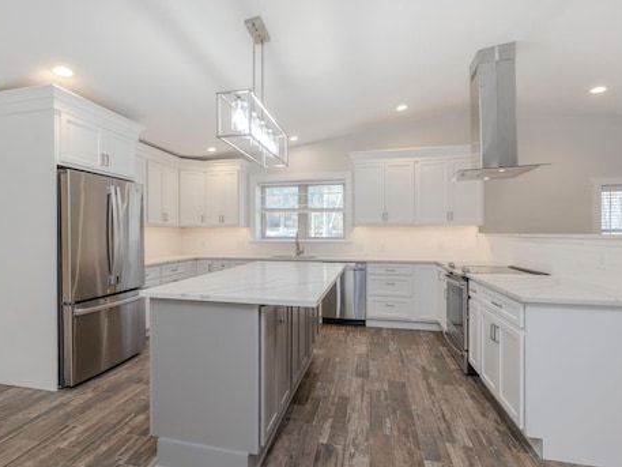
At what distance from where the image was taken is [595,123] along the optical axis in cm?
446

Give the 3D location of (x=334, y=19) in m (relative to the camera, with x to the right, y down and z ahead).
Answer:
(0.15, -1.47, 2.25)

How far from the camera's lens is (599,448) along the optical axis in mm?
1825

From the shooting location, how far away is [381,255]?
4867mm

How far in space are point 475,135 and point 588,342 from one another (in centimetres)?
230

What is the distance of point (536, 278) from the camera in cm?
264

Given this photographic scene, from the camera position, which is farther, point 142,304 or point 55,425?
point 142,304

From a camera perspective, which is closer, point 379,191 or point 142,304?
point 142,304

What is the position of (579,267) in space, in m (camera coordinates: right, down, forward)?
(1.95, 0.25, 2.51)

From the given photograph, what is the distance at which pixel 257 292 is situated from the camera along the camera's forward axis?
1.67 metres

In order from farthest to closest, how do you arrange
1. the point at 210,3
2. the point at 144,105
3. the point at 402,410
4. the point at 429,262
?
the point at 429,262, the point at 144,105, the point at 402,410, the point at 210,3

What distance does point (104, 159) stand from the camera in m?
2.80

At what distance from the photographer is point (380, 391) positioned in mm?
2596

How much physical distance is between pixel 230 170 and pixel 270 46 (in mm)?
2652

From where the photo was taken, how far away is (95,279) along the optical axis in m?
2.60

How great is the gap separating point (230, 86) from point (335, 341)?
294 cm

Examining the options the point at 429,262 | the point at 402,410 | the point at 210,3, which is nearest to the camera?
the point at 210,3

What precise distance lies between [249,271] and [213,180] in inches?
111

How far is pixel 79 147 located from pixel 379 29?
2564 millimetres

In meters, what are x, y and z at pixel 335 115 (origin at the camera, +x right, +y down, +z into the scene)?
(0.29, -1.48, 4.08)

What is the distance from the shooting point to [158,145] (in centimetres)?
431

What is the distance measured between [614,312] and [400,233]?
3.10 meters

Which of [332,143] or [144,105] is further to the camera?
[332,143]
